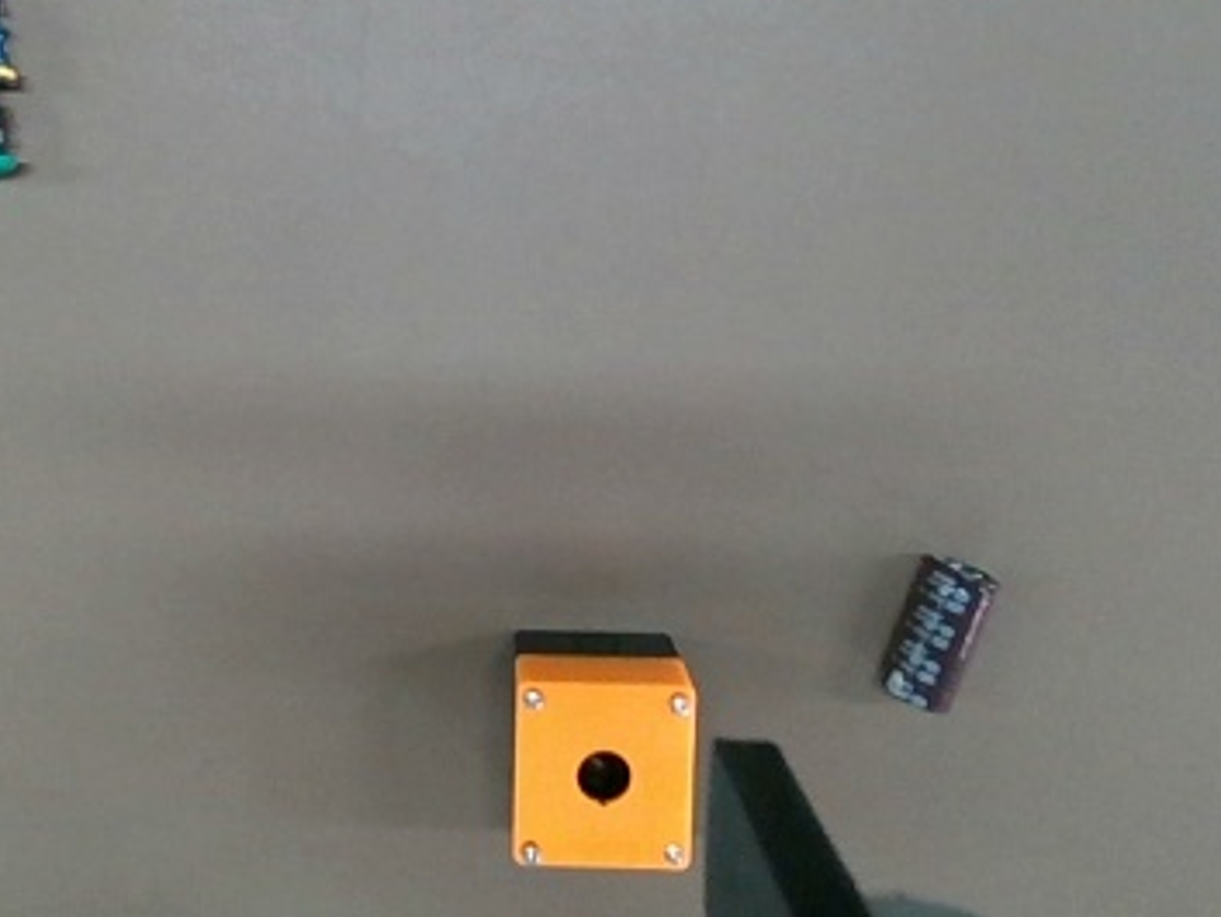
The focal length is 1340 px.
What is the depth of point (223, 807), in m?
0.613
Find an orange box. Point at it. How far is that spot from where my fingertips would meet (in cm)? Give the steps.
Where the fingertips would meet: pixel (328, 773), depth ~ 16.4 cm
Orange box: pixel (603, 697), depth ~ 54.3 cm
Ahead = object depth - fingertip depth = 54.3 - 16.4 = 37.9 cm
Right of the fingertips ~ 8.7 cm
Down from the fingertips ~ 10.7 cm
Total distance = sqrt(ahead**2 + right**2 + down**2) = sqrt(37.9**2 + 8.7**2 + 10.7**2) = 40.3 cm
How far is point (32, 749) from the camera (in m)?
0.615
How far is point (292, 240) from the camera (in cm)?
58.9
